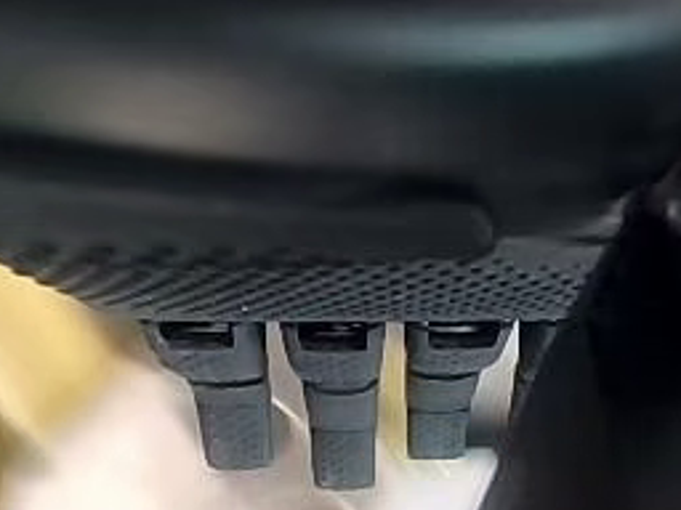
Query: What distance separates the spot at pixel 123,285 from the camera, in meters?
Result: 0.086 m
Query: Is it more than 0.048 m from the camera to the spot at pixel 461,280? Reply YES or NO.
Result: YES
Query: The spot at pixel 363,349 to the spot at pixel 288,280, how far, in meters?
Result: 0.057 m
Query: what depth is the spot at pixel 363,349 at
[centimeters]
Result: 13.7 cm
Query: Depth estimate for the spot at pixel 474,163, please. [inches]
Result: 2.2 in
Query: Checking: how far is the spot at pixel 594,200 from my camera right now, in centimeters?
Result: 6.0 cm
